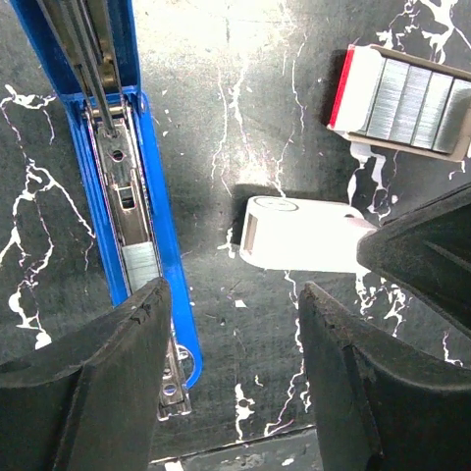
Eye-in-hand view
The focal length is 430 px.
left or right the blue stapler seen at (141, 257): left
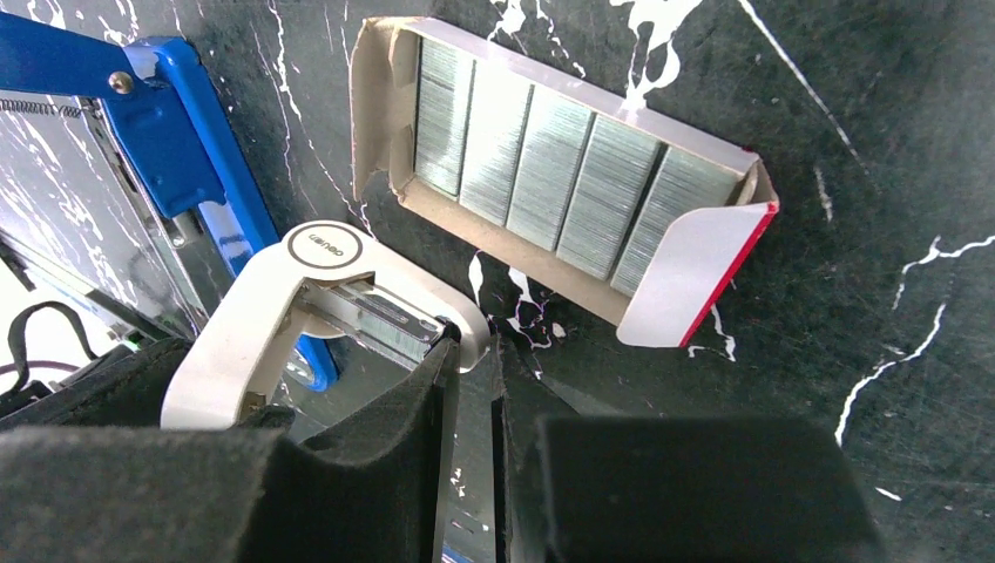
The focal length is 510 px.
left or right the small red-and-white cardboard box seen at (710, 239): right
